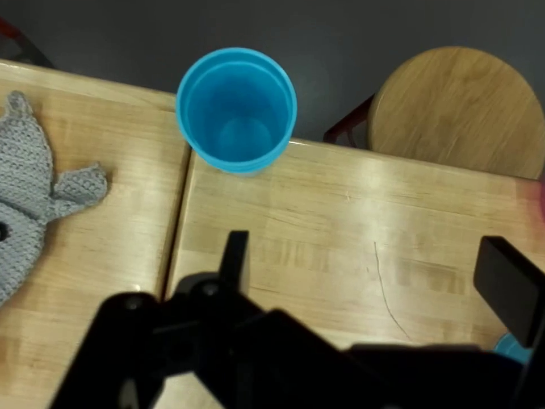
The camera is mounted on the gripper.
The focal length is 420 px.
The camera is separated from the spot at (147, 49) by 1461 mm.
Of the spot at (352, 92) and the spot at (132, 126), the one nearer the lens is the spot at (132, 126).
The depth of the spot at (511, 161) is 736 mm.
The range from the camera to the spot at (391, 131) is 736 mm.
